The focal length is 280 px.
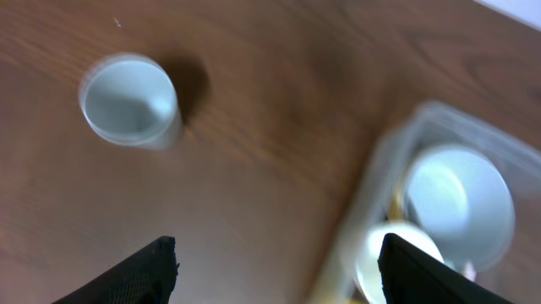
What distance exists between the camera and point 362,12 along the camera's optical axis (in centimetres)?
37.5

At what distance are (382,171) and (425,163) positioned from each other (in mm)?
47

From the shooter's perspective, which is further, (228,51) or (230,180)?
(228,51)

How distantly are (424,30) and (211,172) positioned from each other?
35.0 centimetres

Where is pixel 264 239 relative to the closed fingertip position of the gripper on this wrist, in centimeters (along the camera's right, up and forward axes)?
(-0.9, -6.5, 21.7)

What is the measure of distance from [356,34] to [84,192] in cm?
38.4

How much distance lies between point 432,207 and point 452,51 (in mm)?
231

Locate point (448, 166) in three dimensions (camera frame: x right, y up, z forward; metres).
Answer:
(0.189, -0.015, 0.293)

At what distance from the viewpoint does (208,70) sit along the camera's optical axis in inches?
13.26

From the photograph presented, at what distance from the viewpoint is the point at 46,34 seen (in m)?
0.320

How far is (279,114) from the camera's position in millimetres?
338

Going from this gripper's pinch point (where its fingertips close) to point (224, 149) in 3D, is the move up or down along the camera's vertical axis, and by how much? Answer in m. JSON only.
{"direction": "up", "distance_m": 0.037}

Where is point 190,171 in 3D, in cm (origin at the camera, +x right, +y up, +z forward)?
(-9.4, -2.2, 31.5)

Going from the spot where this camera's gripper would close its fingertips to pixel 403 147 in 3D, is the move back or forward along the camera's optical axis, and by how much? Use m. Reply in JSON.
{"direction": "forward", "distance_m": 0.153}

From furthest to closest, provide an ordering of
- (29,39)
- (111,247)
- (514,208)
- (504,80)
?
1. (504,80)
2. (514,208)
3. (29,39)
4. (111,247)

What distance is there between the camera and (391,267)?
0.070 metres

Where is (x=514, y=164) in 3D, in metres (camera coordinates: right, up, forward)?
(0.332, -0.016, 0.373)

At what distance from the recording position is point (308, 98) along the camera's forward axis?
0.346 metres

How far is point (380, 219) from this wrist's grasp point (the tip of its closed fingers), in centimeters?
19.8

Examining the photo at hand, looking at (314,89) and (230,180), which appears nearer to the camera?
(230,180)

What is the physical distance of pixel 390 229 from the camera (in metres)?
0.241

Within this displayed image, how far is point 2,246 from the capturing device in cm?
27.9

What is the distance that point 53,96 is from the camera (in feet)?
1.016

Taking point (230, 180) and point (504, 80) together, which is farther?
point (504, 80)

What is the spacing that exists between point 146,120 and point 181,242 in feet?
0.473

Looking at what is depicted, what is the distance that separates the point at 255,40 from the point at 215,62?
0.059m

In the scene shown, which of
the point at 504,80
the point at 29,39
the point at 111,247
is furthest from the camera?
the point at 504,80
